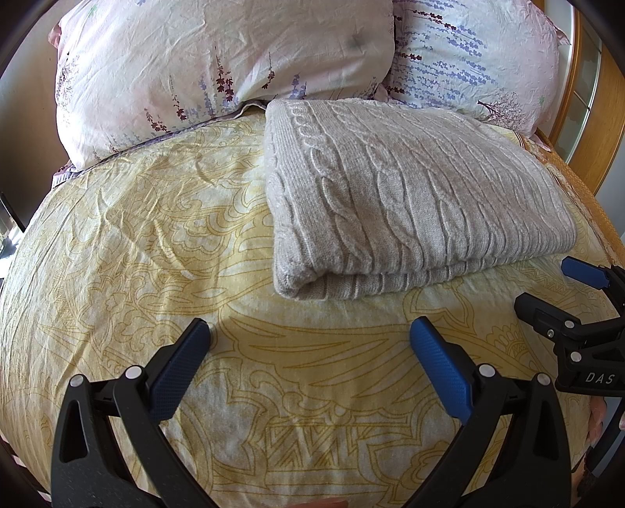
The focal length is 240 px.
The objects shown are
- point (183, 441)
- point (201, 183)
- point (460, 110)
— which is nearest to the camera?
point (183, 441)

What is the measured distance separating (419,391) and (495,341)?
0.058 metres

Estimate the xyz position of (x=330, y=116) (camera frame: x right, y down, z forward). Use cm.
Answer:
(1.3, -9.5, 14.4)

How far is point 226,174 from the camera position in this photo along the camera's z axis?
7.76 inches

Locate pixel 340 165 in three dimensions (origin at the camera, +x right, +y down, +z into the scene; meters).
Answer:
(0.014, -0.043, 0.109)

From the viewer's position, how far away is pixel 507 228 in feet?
0.339

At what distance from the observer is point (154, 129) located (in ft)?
0.781

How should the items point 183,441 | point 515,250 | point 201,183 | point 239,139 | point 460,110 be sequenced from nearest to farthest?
1. point 183,441
2. point 515,250
3. point 201,183
4. point 239,139
5. point 460,110

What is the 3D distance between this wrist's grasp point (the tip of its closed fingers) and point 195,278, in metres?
0.072

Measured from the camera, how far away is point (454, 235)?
0.335 feet

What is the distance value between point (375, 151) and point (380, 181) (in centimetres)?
2.2

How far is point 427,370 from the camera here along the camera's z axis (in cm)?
8.6

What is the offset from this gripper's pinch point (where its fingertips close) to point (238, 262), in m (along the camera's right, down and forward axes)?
(-0.043, -0.031, 0.006)

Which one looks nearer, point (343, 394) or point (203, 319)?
point (343, 394)

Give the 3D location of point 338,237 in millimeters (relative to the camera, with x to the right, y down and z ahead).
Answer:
(12, -8, 100)

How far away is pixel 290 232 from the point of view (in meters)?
0.101

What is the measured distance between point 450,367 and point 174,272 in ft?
0.505

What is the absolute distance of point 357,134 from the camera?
0.411 ft

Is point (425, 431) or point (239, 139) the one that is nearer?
point (425, 431)

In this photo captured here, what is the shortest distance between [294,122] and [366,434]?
17.8cm

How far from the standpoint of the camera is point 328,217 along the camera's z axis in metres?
0.101

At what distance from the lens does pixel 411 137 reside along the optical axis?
13.1cm

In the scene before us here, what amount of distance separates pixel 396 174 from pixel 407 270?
0.048 metres

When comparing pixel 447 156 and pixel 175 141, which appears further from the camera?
pixel 175 141

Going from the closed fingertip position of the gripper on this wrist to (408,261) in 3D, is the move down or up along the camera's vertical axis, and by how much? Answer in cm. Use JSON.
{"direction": "up", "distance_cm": 3.2}

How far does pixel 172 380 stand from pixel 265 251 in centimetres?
8.8

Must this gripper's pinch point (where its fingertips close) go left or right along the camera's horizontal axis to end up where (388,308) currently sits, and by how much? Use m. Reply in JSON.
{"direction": "right", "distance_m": 0.040}
